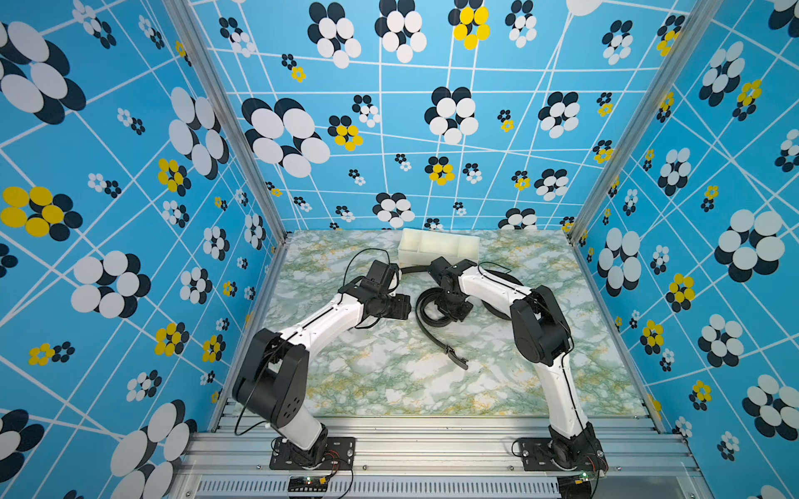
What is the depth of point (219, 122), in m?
0.873
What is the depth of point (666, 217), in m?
0.830
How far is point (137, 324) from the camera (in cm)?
61.6
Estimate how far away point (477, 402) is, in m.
0.830
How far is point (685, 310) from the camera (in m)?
0.777
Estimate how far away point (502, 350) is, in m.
0.927
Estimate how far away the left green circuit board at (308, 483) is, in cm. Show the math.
Edge pixels: (288, 483), (327, 483)
Real size ≈ 9.6 cm
Apparent size = 327 - 288 = 39 px
Focal length ≈ 310 px
Distance = focal length · real size / apparent size = 310 · 9.6 / 39 = 76.3 cm
